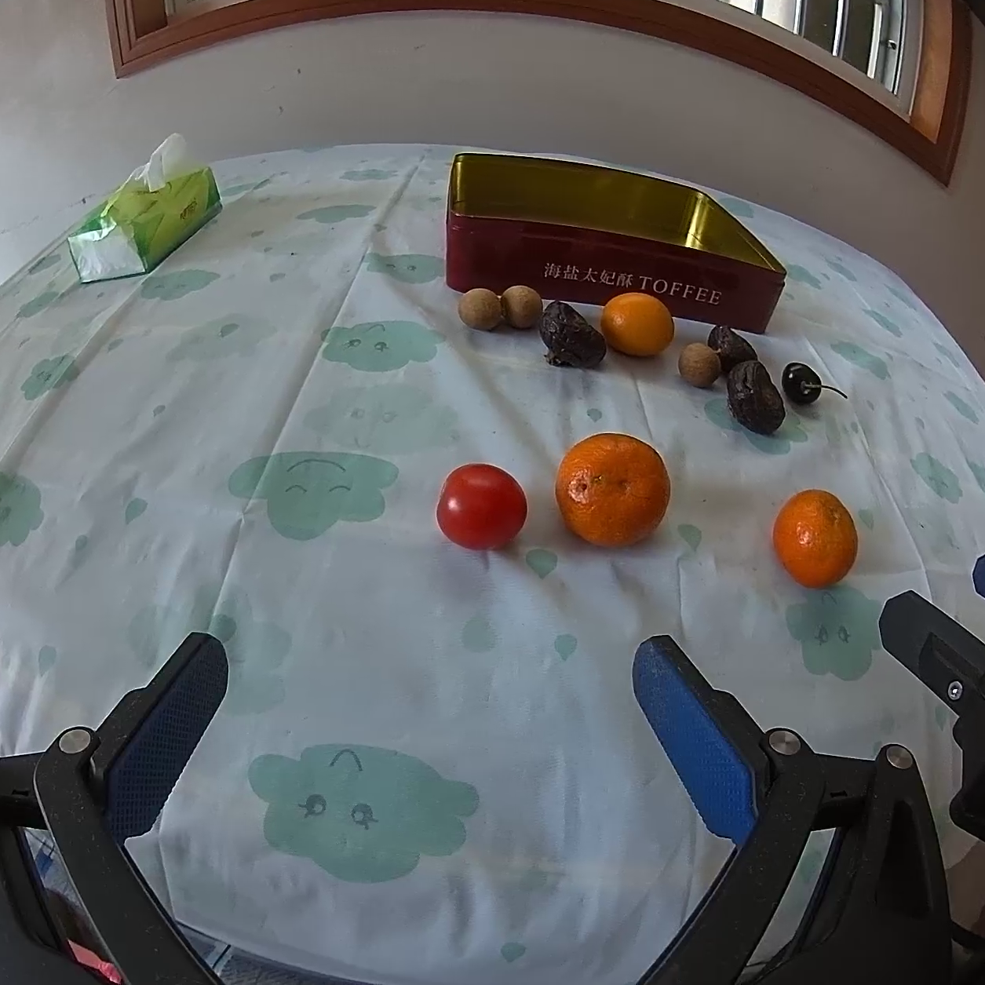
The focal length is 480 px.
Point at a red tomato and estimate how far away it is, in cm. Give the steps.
Position in the image: (481, 512)
Edges: (440, 496), (525, 518)
Size in the image = sqrt((525 - 440)^2 + (518 - 496)^2) = 88 px
Actual size: about 3.0 cm
Depth = focal length * actual size / size in the image = 480 * 3.0 / 88 = 16.4 cm
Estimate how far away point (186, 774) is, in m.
0.123
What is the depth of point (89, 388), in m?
0.239
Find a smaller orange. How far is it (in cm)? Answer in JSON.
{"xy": [638, 324], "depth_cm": 22.6}
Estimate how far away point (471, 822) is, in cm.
11.9
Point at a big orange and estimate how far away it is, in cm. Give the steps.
Position in the image: (612, 490)
Edges: (612, 433), (612, 546)
Size in the image = 546 - 433 = 113 px
Actual size: about 4.0 cm
Depth = focal length * actual size / size in the image = 480 * 4.0 / 113 = 17.0 cm
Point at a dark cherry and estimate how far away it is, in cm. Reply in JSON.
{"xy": [800, 381], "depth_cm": 21.9}
